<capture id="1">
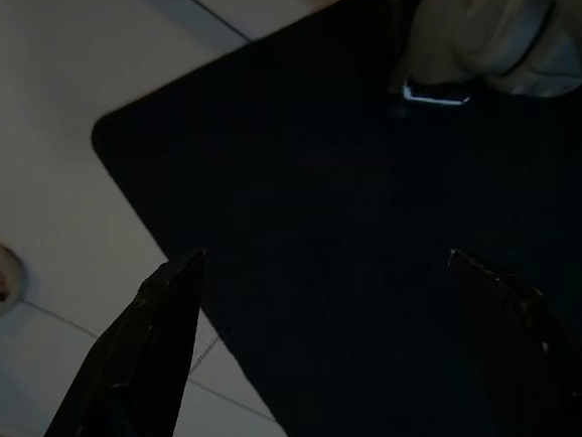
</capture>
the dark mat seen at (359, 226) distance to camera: 50.5 centimeters
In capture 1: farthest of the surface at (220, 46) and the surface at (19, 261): The surface at (19, 261)
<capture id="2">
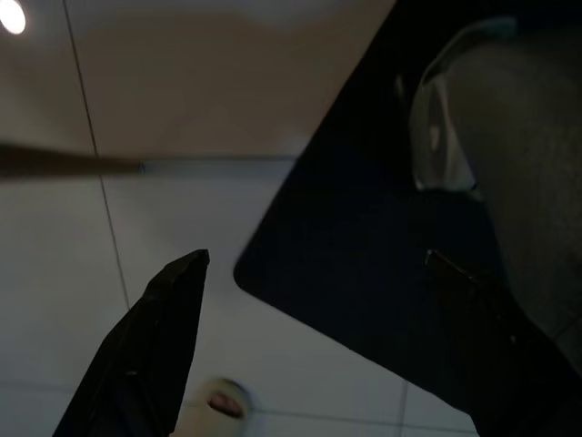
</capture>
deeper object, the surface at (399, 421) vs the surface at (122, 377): The surface at (399, 421)
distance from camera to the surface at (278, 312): 53.7 centimeters
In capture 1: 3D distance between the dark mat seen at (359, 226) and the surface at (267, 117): 17.3 centimeters
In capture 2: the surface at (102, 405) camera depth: 6.2 centimeters
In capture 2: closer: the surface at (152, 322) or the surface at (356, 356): The surface at (152, 322)
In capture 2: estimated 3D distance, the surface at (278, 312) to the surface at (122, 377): 48.5 centimeters
